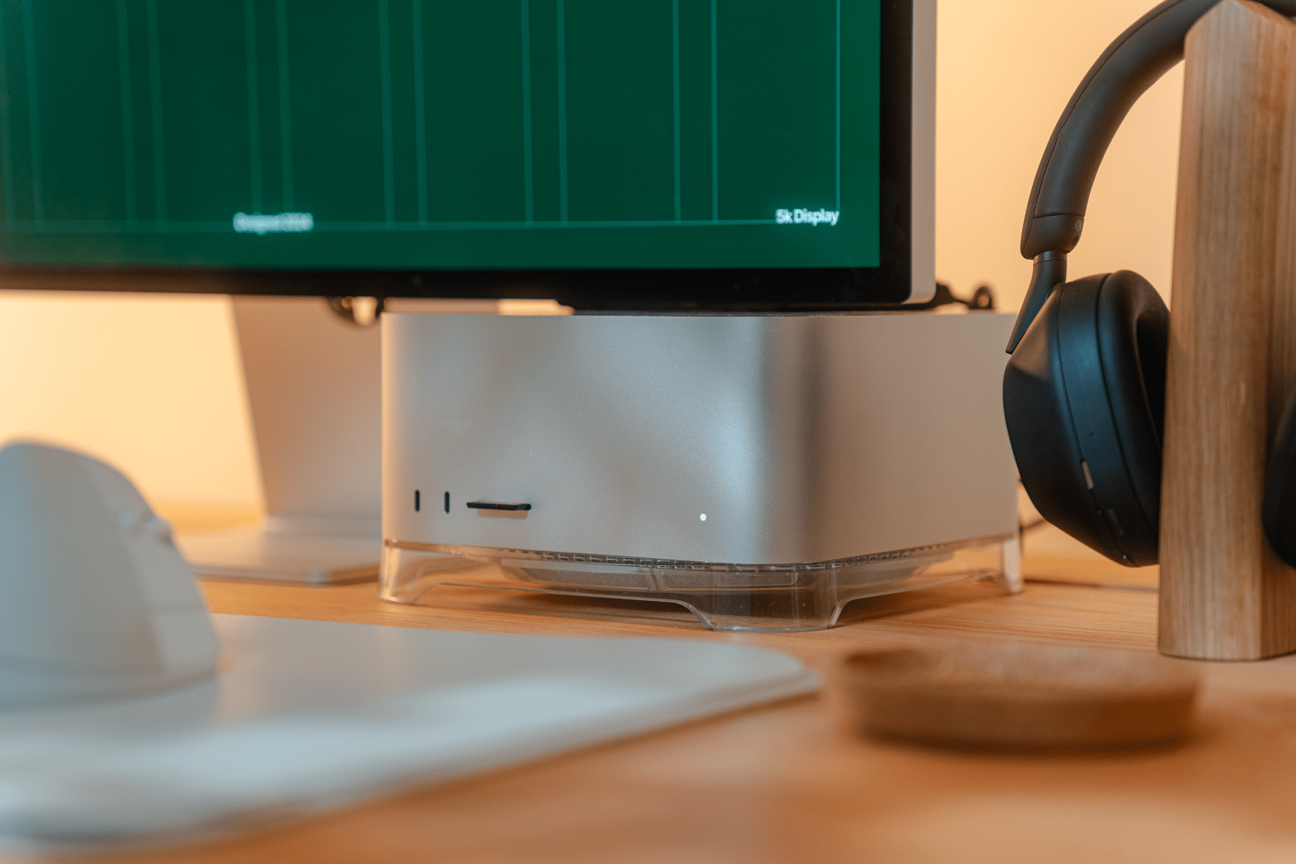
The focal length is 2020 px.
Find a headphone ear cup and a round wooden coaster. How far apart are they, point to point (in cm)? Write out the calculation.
Headphone ear cup: at (1094, 411), depth: about 63.8 cm
Round wooden coaster: at (1018, 697), depth: about 54.0 cm
Difference in the image plane: about 8.8 cm
Depth difference = 63.8 - 54.0 = 9.8 cm
Distance = sqrt(difference in the image plane^2 + depth difference^2) = sqrt(8.8^2 + 9.8^2) = 13.2 cm
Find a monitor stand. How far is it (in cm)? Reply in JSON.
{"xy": [304, 448], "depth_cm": 91.2}
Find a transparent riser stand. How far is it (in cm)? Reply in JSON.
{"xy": [700, 581], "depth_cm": 71.6}
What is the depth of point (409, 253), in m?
0.811
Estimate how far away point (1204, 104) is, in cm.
64.1
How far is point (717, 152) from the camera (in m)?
0.747
